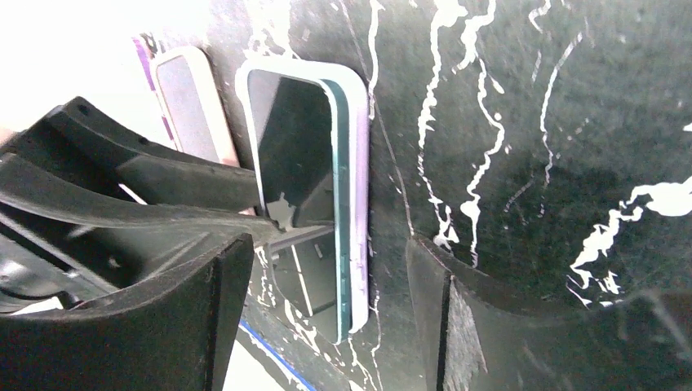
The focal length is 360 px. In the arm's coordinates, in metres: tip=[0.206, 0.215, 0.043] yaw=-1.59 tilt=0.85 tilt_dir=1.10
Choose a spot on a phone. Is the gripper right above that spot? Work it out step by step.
Phone: pixel (303, 97)
Where the gripper would land: (377, 212)
Error right in the image ≈ -0.032 m
Error up in the image ≈ 0.051 m
Image right, in the arm's axes = (cos(yaw), sin(yaw)) = (cos(-1.59), sin(-1.59)) = (-0.019, -1.000)
Image up, in the arm's axes = (-sin(yaw), cos(yaw)) = (1.000, -0.019)
Move = error right × image right + error up × image up = -0.032 × (-0.019, -1.000) + 0.051 × (1.000, -0.019) = (0.052, 0.031) m
Goal = tip + move = (0.206, 0.215) + (0.052, 0.031) = (0.258, 0.246) m
Distance to move = √(0.052² + 0.031²) = 0.061 m
Lined up (within 0.02 m)? 0.061 ≥ 0.02, so no
